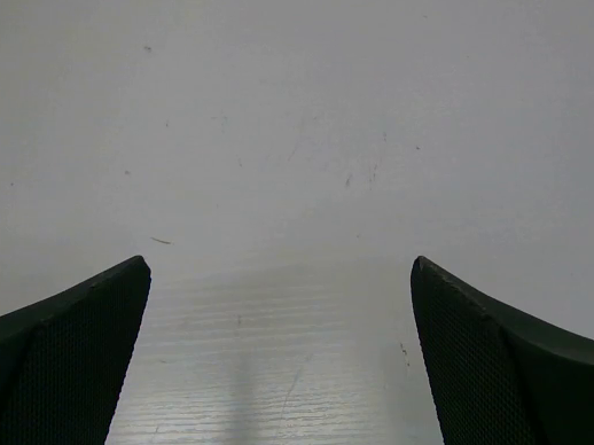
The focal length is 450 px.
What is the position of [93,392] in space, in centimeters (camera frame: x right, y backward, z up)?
(-4.9, -10.9, -4.1)

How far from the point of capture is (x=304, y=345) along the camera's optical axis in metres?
0.22

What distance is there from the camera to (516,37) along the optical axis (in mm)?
310

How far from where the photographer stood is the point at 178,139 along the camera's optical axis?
0.29m

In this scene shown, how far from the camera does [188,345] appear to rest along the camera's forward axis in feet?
0.74

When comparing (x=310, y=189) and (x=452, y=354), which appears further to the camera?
(x=310, y=189)

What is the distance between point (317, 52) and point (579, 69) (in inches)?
6.89

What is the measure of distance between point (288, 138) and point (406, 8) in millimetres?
147

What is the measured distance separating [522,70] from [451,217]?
0.417 ft

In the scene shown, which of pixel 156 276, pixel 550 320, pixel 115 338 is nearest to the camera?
pixel 115 338

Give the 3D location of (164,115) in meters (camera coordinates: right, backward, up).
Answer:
(-0.088, -0.297, 0.071)

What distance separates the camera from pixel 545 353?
72 mm

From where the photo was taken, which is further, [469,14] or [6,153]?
[469,14]

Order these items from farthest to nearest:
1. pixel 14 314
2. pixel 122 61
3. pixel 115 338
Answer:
pixel 122 61 → pixel 115 338 → pixel 14 314

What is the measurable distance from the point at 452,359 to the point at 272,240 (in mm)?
151

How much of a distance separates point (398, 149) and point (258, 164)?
85 millimetres

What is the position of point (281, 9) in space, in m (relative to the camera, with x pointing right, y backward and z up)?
(-0.012, -0.341, 0.163)

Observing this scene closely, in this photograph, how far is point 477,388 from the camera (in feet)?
0.31

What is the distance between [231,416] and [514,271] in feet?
0.52

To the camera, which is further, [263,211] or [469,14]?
[469,14]

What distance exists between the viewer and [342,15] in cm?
33.3

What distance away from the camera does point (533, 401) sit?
72 millimetres

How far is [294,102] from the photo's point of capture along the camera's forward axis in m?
0.29
